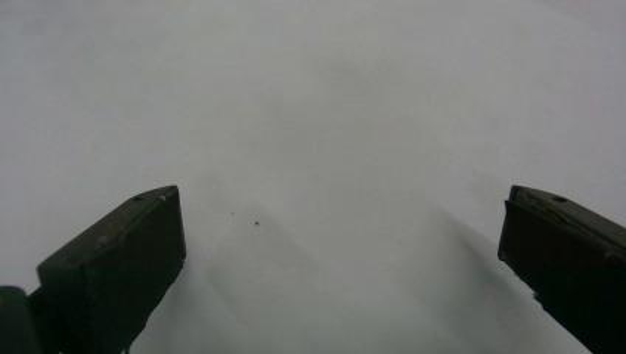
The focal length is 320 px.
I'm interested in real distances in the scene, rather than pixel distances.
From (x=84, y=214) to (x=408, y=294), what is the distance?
0.374ft

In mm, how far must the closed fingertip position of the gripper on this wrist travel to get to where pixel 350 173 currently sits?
11

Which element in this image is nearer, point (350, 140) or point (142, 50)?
point (350, 140)

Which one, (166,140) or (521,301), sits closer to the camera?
(521,301)

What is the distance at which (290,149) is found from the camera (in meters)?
0.123

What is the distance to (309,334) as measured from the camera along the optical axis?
0.315 feet

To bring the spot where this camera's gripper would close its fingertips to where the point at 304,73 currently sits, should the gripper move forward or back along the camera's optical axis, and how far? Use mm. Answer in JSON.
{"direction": "forward", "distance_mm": 27}

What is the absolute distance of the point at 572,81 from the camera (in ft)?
0.439

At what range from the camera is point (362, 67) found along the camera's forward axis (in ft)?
0.458

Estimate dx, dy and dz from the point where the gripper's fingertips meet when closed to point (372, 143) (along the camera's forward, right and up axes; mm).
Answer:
(11, 14, 19)

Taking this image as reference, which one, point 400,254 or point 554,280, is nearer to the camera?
point 554,280

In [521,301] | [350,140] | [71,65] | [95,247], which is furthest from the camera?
[71,65]

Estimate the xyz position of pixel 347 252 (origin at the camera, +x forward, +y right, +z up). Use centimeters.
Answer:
(10.6, 1.2, -2.5)

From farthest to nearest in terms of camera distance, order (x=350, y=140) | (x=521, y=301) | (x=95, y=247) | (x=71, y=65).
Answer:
(x=71, y=65), (x=350, y=140), (x=521, y=301), (x=95, y=247)

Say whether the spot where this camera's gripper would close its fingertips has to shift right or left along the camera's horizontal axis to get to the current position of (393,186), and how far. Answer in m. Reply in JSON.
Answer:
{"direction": "right", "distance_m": 0.020}

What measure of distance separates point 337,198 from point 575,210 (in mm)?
66

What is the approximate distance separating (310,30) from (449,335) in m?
0.135

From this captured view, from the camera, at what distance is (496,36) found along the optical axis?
0.146 m

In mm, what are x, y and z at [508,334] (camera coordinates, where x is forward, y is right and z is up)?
(95, 58, -47)

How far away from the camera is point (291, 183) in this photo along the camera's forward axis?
117mm

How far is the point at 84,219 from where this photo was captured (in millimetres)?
113

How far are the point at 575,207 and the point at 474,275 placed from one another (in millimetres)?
41

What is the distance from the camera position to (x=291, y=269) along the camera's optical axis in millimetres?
104

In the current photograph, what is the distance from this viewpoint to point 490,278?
10.2cm

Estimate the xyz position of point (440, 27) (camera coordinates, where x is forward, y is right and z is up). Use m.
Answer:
(0.149, 0.060, 0.070)
